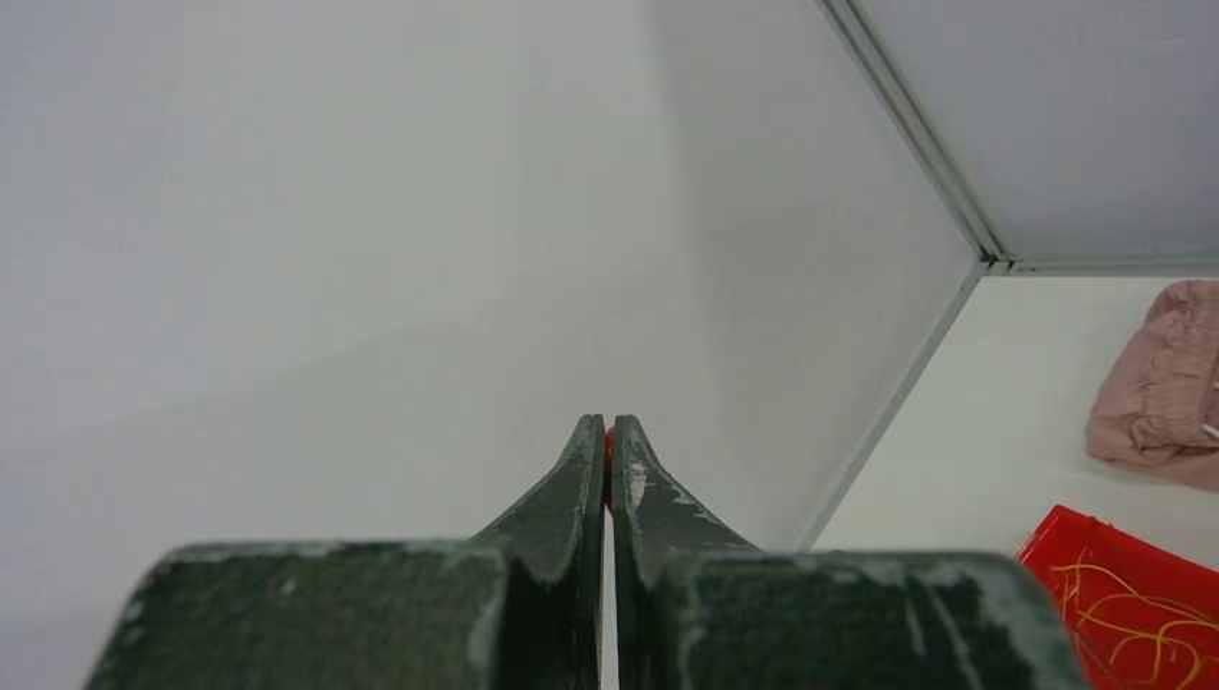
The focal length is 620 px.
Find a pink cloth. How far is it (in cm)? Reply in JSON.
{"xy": [1157, 398], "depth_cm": 55.2}
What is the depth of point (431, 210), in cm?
58.8
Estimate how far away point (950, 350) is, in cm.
85.0
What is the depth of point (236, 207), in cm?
51.8
